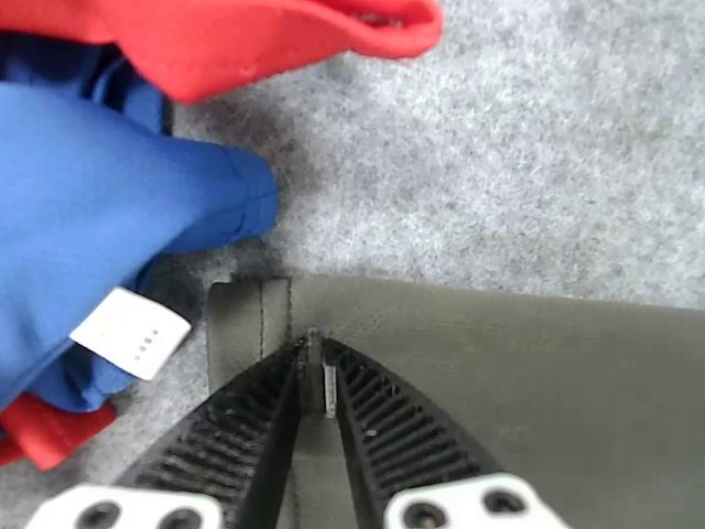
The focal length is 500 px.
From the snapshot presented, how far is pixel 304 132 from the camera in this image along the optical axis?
12.2cm

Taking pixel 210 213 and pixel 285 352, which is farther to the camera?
pixel 285 352

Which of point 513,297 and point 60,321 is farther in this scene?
point 513,297

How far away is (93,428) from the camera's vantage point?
0.12 m

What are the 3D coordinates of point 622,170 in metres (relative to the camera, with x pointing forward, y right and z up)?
(0.124, 0.069, 0.022)

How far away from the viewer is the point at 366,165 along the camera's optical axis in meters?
0.12

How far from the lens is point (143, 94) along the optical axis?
4.70 inches

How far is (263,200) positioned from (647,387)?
0.10m

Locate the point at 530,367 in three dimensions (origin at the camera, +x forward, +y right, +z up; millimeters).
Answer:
(122, 46, -26)

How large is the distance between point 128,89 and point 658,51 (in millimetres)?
128

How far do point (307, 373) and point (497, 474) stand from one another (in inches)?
1.91

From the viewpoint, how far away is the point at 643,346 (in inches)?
4.82

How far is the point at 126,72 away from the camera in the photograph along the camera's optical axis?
0.12 m

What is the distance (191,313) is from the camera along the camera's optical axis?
12.6 centimetres

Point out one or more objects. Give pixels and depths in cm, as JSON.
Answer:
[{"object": "white label", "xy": [130, 334], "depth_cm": 8.9}, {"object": "red shirt", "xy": [255, 38], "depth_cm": 7.5}, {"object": "blue shirt", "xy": [100, 211], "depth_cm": 8.1}, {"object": "olive shirt", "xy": [496, 376], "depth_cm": 12.3}]

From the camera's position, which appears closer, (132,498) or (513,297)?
(132,498)

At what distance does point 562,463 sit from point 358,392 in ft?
0.19

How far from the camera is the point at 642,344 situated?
0.12m
